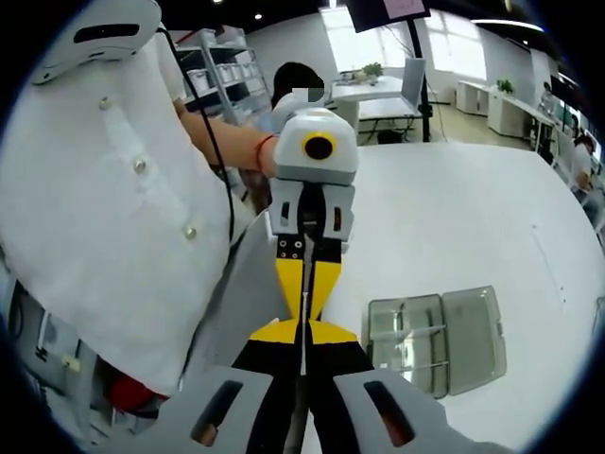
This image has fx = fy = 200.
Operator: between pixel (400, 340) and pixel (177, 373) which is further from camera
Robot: pixel (400, 340)
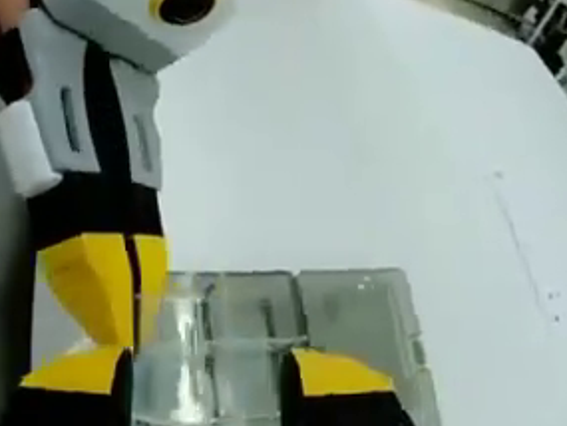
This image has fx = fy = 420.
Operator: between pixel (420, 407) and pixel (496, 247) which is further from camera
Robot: pixel (496, 247)
